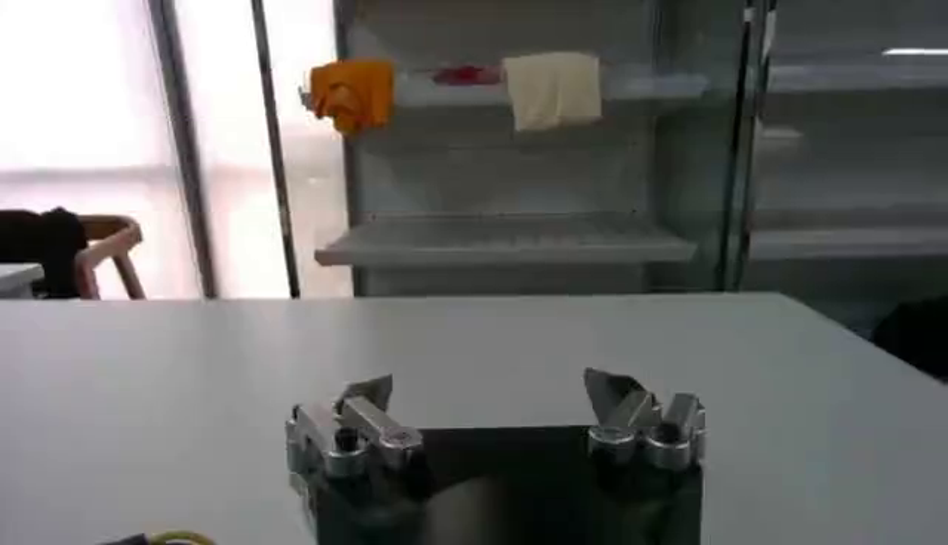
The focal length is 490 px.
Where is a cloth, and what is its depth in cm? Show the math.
Location: (551, 79)
Edges: (510, 95), (598, 84)
Size in the image = sqrt((598 - 510)**2 + (95 - 84)**2) = 89 px
True size ~ 18.9 cm
Distance from the camera = focal length * true size / size in the image = 490 * 18.9 / 89 = 104.1 cm
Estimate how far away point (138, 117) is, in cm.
175.5
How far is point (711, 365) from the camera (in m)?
0.43
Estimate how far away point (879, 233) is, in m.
1.19
